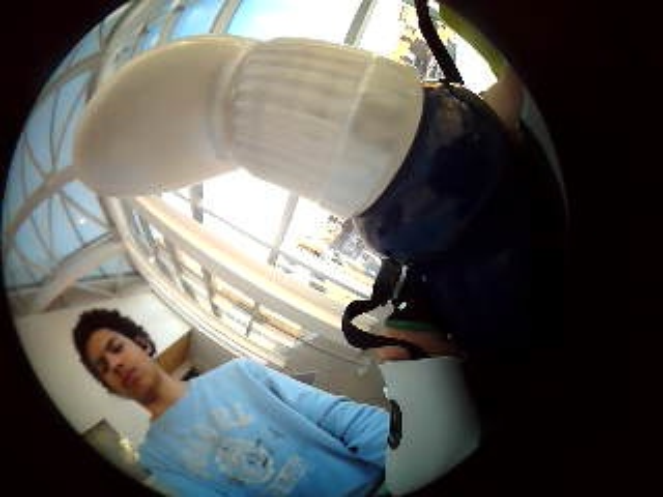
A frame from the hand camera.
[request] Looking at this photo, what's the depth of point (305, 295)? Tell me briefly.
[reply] Point (305, 295) sits 127.2 cm from the camera.
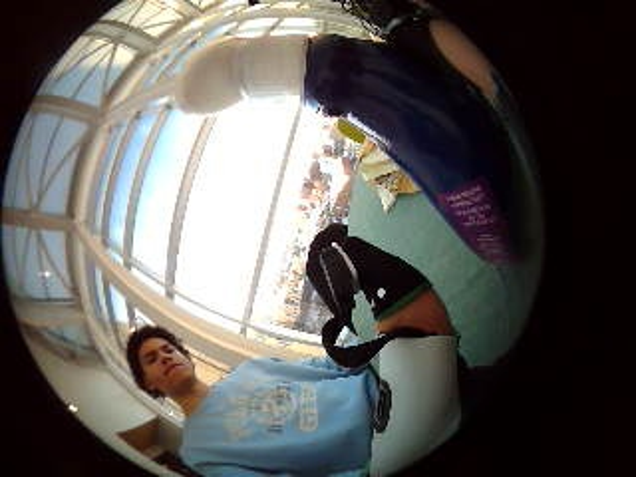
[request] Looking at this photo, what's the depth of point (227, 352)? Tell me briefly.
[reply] Point (227, 352) sits 109.0 cm from the camera.
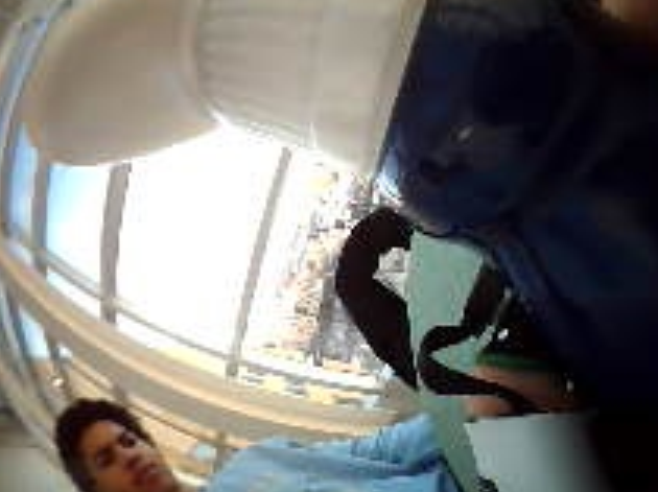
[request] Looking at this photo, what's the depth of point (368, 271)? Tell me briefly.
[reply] Point (368, 271) sits 93.0 cm from the camera.
